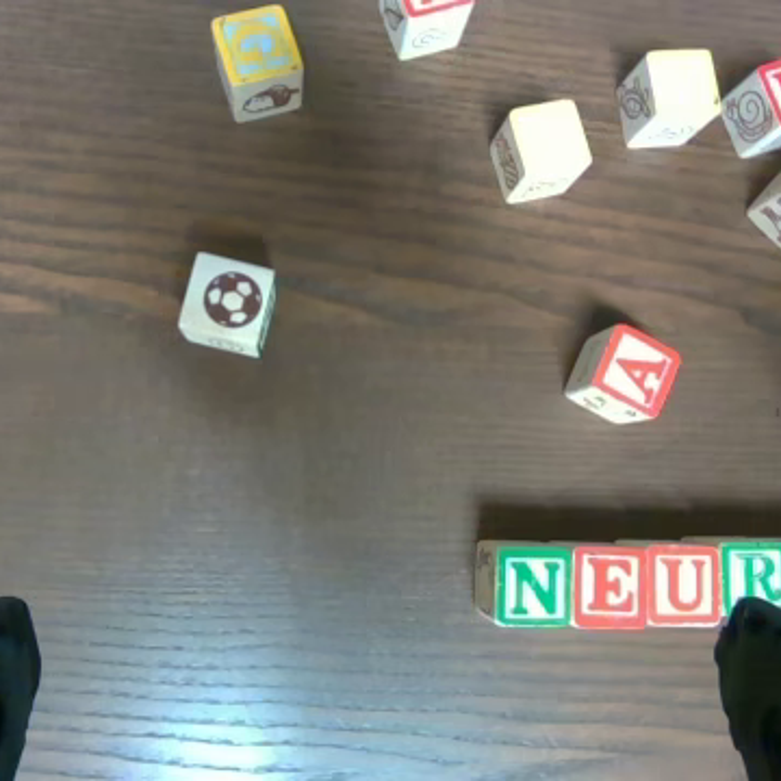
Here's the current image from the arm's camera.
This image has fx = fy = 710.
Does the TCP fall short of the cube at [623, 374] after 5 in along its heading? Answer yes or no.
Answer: yes
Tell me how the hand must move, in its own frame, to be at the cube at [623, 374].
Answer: The hand-frame displacement from the fingertips to the cube at [623, 374] is 3.9 in to the right, 1.7 in down and 7.2 in forward.
